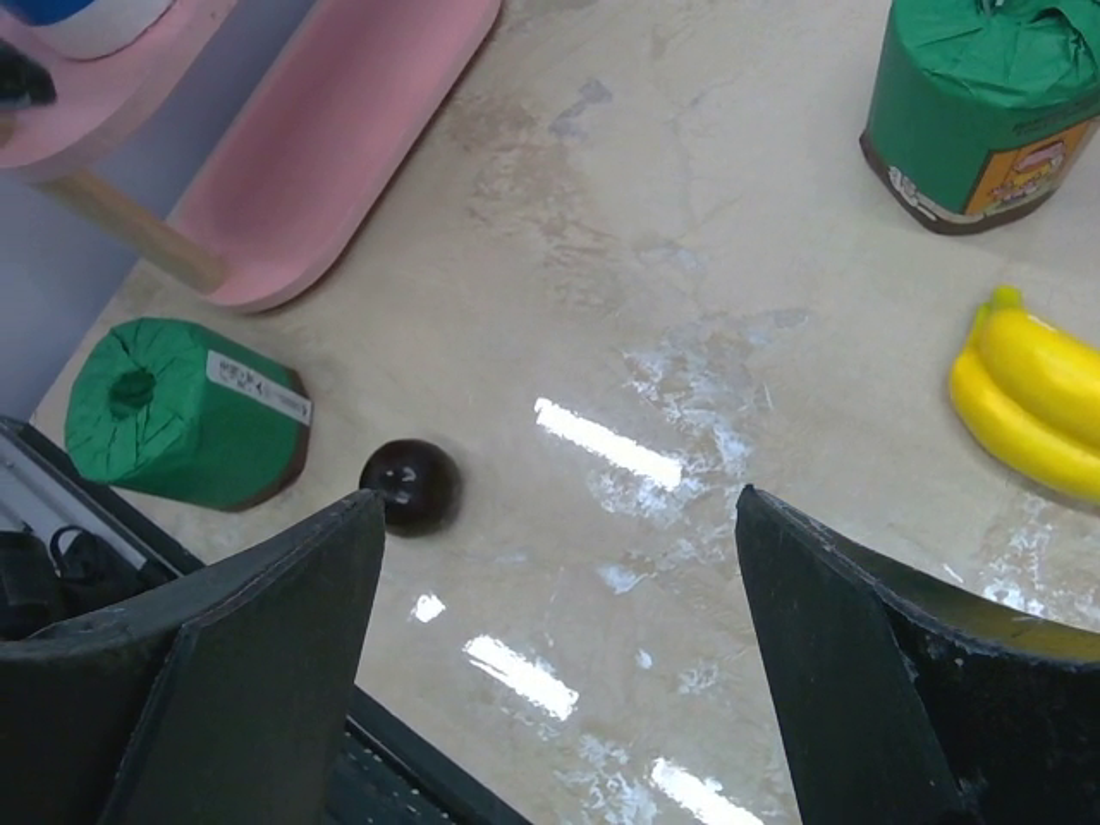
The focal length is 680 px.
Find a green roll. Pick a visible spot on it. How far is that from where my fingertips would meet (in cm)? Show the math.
Where the fingertips would meet: at (557, 504), depth ≈ 14.9 cm
Green roll: at (184, 416), depth ≈ 39.8 cm
Ahead = object depth − fingertip depth = 39.8 − 14.9 = 24.9 cm
Right of the fingertips ≈ -22.4 cm
Down from the fingertips ≈ -2.2 cm
Straight-line distance = √(ahead² + right² + down²) = √(24.9² + (-22.4)² + (-2.2)²) = 33.6 cm
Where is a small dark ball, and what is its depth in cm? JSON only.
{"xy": [418, 480], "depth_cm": 40.4}
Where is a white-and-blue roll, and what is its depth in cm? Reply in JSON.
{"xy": [86, 30], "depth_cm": 36.9}
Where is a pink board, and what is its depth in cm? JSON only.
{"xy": [334, 119], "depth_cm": 56.3}
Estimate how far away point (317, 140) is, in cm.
56.2
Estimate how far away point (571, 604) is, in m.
0.402
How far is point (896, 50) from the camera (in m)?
0.339
